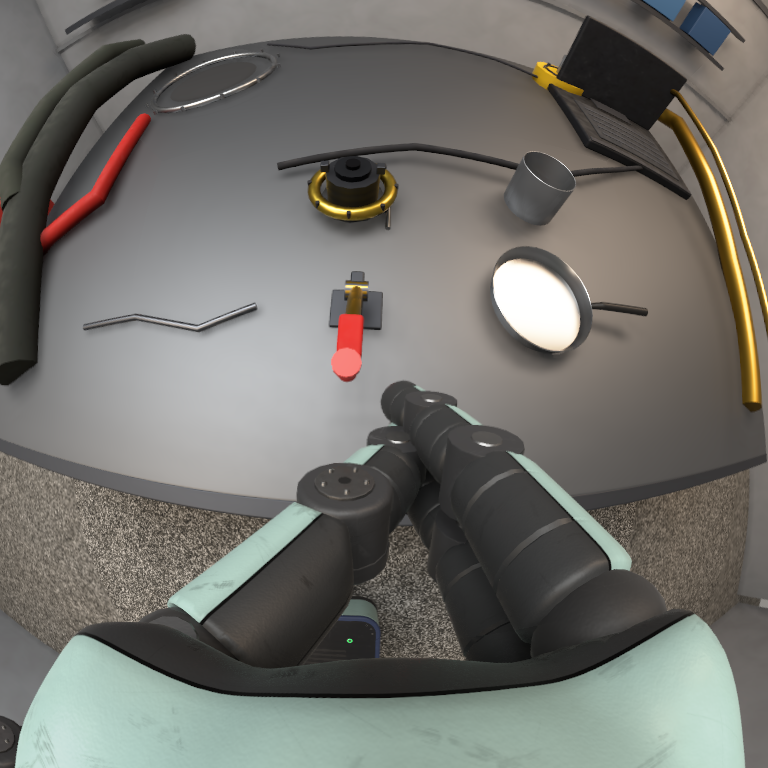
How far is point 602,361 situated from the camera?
0.654m

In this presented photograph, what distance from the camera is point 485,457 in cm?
8.1

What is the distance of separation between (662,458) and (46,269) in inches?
72.98

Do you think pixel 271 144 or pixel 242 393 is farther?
pixel 271 144

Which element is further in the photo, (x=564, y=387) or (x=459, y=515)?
(x=564, y=387)

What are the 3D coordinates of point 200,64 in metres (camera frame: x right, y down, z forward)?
(-0.893, -1.554, 0.868)

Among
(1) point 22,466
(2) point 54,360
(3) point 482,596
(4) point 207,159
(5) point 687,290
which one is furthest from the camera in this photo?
(1) point 22,466

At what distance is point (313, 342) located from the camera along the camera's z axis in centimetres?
60.5

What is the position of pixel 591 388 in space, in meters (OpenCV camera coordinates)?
(0.463, 0.010, 0.635)

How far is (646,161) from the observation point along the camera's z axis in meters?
0.880

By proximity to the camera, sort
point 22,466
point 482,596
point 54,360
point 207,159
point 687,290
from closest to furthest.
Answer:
point 482,596, point 54,360, point 207,159, point 687,290, point 22,466

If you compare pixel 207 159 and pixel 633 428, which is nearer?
pixel 633 428

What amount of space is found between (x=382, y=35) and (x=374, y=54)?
1216mm

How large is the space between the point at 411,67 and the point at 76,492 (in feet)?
8.503

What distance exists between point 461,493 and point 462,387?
1.794ft

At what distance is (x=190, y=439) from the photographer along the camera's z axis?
1.776 ft

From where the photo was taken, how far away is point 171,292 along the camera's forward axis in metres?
0.606

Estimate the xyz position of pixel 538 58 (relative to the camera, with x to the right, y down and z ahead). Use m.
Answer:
(1.214, -2.558, 1.459)

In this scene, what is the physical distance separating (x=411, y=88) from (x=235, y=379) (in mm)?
1191

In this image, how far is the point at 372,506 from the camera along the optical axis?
0.258ft

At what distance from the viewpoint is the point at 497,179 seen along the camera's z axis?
2.505 ft

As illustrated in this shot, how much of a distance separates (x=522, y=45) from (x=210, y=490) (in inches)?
126.57

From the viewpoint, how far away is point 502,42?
4.582 feet
